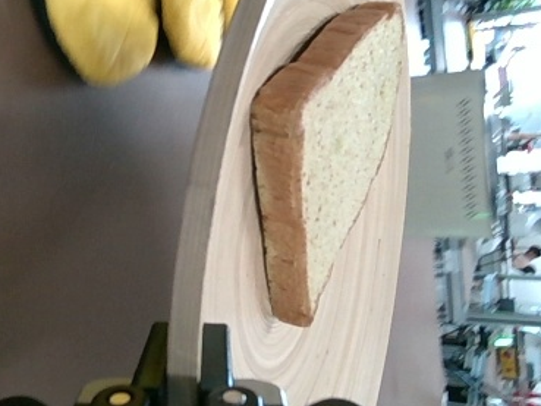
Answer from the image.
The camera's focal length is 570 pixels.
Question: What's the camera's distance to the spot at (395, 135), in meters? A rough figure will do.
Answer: about 0.38 meters

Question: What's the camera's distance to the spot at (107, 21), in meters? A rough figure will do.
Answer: about 0.29 meters

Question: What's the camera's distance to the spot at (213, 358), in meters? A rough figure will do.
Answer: about 0.14 meters

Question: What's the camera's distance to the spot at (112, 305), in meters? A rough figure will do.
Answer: about 0.32 meters

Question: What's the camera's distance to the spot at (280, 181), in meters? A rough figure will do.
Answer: about 0.22 meters

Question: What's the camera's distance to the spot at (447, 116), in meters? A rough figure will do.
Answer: about 0.81 meters

